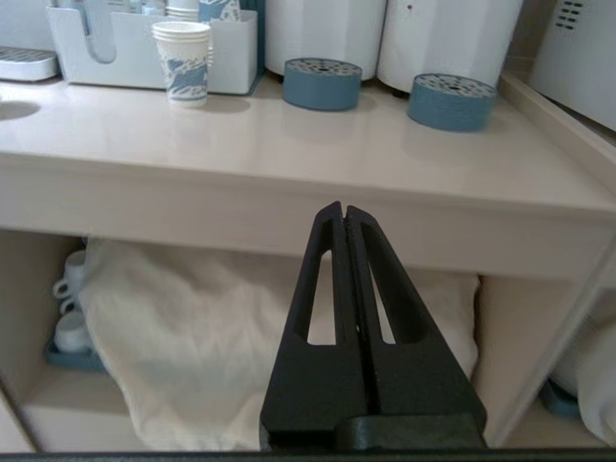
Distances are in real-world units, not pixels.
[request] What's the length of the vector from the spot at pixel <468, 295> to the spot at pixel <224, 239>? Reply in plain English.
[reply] The straight-line distance between the spot at pixel <468, 295> and the spot at pixel <224, 239> is 48.3 cm.
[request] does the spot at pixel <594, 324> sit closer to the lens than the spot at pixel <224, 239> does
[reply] Nope.
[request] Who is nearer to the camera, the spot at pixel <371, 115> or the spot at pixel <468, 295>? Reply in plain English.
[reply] Of the spot at pixel <371, 115> and the spot at pixel <468, 295>, the lower depth value goes to the spot at pixel <371, 115>.
